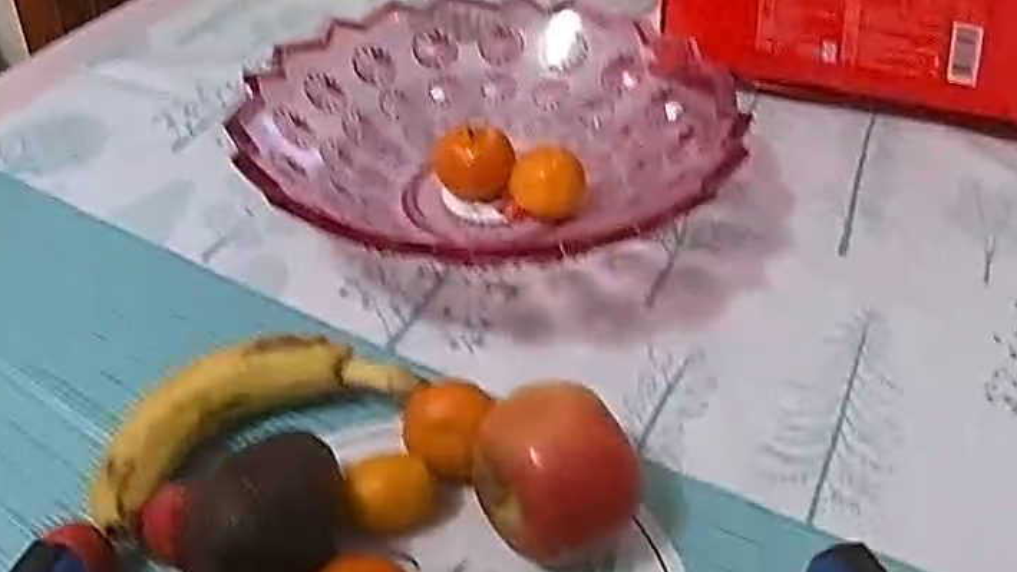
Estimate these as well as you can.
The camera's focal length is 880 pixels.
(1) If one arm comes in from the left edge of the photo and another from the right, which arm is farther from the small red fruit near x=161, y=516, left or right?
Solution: Right.
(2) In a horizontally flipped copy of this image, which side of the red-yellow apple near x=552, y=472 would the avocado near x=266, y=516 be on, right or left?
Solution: Right.
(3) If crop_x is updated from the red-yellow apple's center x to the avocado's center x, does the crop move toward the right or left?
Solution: Left.
